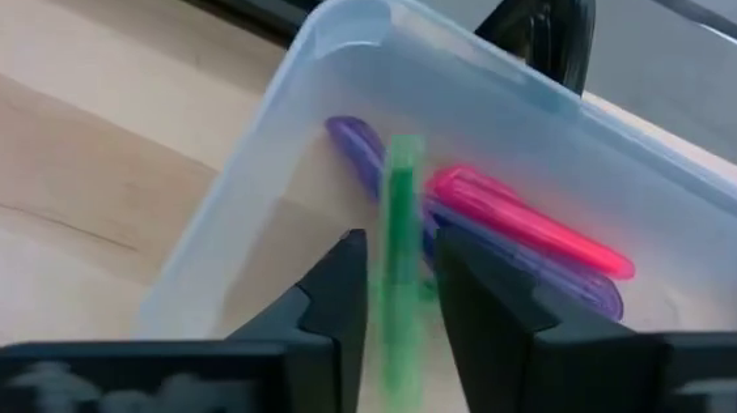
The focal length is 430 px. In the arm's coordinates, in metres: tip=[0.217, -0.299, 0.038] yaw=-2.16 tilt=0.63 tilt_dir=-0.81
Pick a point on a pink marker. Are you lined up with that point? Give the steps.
Pink marker: at (526, 229)
Spot straight below the gripper: (383, 259)
Gap right in the picture ≈ 0.051 m
Gap up in the picture ≈ 0.010 m
Picture right, in the arm's axes = (cos(yaw), sin(yaw)) = (cos(-2.16), sin(-2.16)) = (-0.556, -0.831)
Picture up, in the arm's axes = (-sin(yaw), cos(yaw)) = (0.831, -0.556)
Move = gap right × picture right + gap up × picture up = 0.051 × (-0.556, -0.831) + 0.010 × (0.831, -0.556) = (-0.020, -0.048) m
Goal = tip + move = (0.217, -0.299) + (-0.020, -0.048) = (0.197, -0.347) m
Distance to move = √((-0.020)² + (-0.048)²) = 0.052 m
Lined up (within 0.02 m)? 0.052 ≥ 0.02, so no
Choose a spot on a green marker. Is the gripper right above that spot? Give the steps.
Green marker: at (402, 272)
Spot straight below the gripper: (383, 259)
Gap right in the picture ≈ 0.007 m
Gap up in the picture ≈ -0.005 m
Picture right, in the arm's axes = (cos(yaw), sin(yaw)) = (cos(-2.16), sin(-2.16)) = (-0.556, -0.831)
Picture up, in the arm's axes = (-sin(yaw), cos(yaw)) = (0.831, -0.556)
Move = gap right × picture right + gap up × picture up = 0.007 × (-0.556, -0.831) + (-0.005) × (0.831, -0.556) = (-0.008, -0.003) m
Goal = tip + move = (0.217, -0.299) + (-0.008, -0.003) = (0.209, -0.302) m
Distance to move = √((-0.008)² + (-0.003)²) = 0.009 m
Lined up (within 0.02 m)? 0.009 < 0.02, so yes
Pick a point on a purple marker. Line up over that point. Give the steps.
Purple marker: at (371, 154)
Spot straight below the gripper: (383, 259)
Gap right in the picture ≈ -0.004 m
Gap up in the picture ≈ 0.036 m
Picture right, in the arm's axes = (cos(yaw), sin(yaw)) = (cos(-2.16), sin(-2.16)) = (-0.556, -0.831)
Picture up, in the arm's axes = (-sin(yaw), cos(yaw)) = (0.831, -0.556)
Move = gap right × picture right + gap up × picture up = -0.004 × (-0.556, -0.831) + 0.036 × (0.831, -0.556) = (0.032, -0.017) m
Goal = tip + move = (0.217, -0.299) + (0.032, -0.017) = (0.249, -0.316) m
Distance to move = √(0.032² + (-0.017)²) = 0.036 m
Lined up to begin with (within 0.02 m)? 0.036 ≥ 0.02, so no
